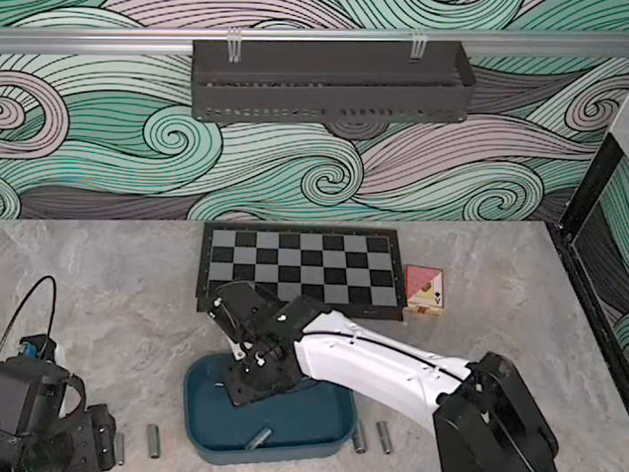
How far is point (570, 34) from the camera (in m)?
0.968
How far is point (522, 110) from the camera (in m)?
1.082
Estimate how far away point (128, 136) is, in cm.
112.4
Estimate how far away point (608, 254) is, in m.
1.163
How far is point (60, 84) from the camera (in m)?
1.052
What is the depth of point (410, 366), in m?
0.592
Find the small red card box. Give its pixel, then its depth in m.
(424, 285), 1.119 m
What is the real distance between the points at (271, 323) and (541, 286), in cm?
67.7
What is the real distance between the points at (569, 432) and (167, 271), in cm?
70.3
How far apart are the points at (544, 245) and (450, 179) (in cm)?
22.1
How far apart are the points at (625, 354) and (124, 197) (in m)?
0.942
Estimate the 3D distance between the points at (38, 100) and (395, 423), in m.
0.778
